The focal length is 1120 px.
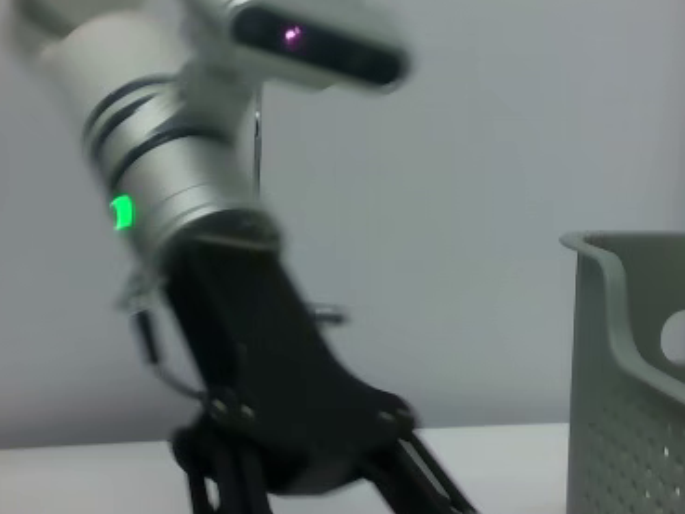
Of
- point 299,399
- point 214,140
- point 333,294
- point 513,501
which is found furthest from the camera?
point 333,294

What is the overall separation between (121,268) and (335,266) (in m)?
0.159

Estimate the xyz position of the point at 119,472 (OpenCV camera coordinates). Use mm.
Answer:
(-141, 137, 716)

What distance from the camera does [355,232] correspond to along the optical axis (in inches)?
33.03

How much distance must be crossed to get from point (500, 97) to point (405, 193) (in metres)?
0.101

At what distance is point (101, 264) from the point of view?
2.582 feet

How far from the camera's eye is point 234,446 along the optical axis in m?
0.415

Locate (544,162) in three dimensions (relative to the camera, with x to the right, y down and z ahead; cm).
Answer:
(15.4, -7.2, 85.7)

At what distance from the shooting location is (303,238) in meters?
0.831

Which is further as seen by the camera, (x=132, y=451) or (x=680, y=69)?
(x=680, y=69)

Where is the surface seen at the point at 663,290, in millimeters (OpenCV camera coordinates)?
(149, 15, 527)

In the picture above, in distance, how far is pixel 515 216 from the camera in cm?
86.2

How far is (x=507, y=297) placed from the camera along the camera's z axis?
0.874m

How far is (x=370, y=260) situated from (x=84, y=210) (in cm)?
21.5

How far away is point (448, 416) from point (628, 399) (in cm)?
45.6

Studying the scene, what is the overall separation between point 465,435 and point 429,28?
0.974 ft

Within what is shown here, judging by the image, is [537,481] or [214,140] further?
[537,481]

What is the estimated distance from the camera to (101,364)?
801 mm

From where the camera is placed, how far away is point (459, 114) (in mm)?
836

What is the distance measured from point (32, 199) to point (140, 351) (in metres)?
0.133

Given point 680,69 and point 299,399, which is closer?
point 299,399

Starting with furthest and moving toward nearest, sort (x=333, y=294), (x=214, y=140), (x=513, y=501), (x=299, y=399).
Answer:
(x=333, y=294), (x=513, y=501), (x=214, y=140), (x=299, y=399)

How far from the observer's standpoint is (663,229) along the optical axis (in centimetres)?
88.6
